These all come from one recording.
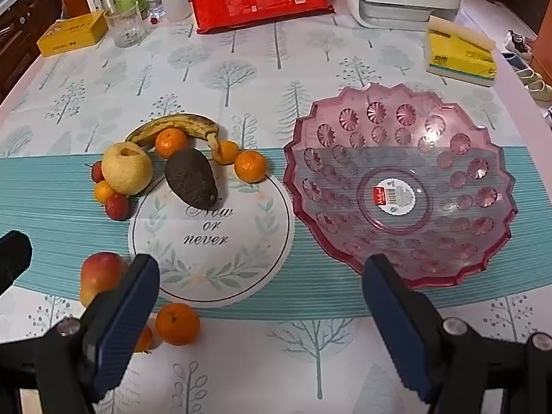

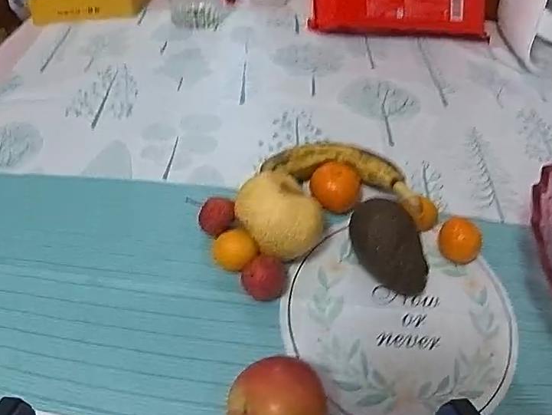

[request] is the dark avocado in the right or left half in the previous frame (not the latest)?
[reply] left
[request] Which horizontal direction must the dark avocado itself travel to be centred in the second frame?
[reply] left
